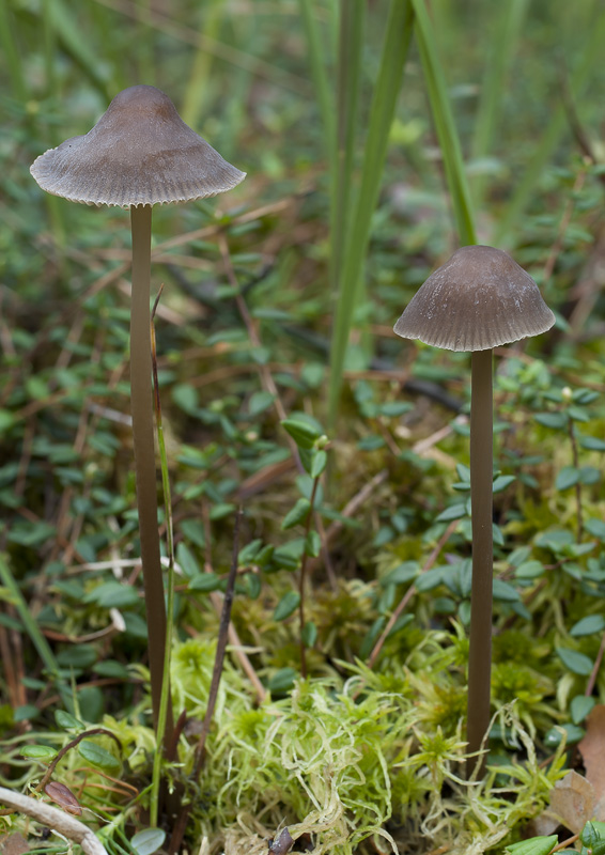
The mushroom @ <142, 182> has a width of 0.025 metres.
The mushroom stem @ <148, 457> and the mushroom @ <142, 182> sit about 0.038 metres from each other.
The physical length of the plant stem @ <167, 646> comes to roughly 0.076 metres.
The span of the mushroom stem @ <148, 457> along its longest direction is 0.075 metres.
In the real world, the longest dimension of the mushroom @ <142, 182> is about 0.085 metres.
